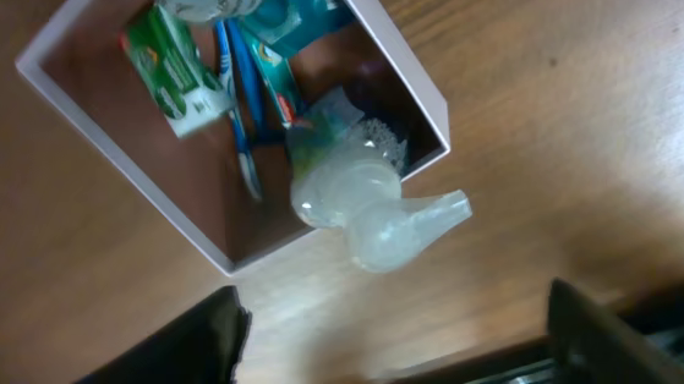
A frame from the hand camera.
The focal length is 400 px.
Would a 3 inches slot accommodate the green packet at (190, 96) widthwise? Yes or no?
yes

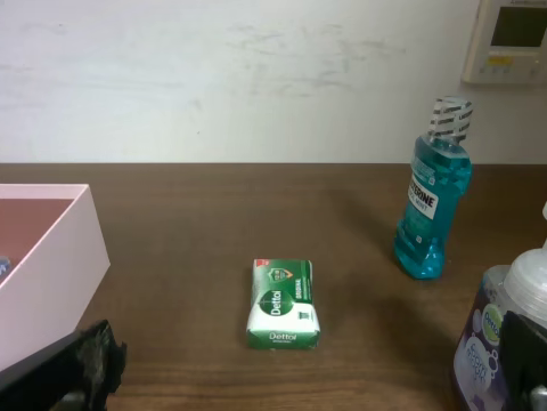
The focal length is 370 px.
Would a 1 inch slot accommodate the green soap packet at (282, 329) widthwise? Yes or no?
no

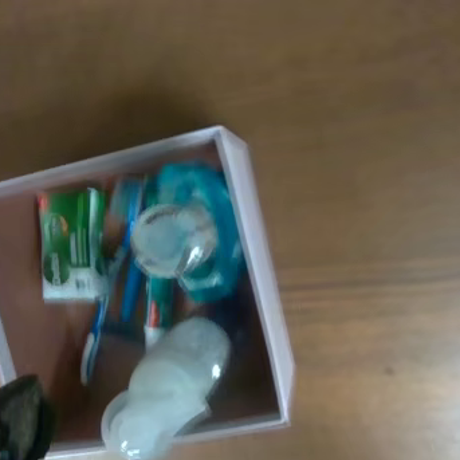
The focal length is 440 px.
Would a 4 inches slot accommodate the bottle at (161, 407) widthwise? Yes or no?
yes

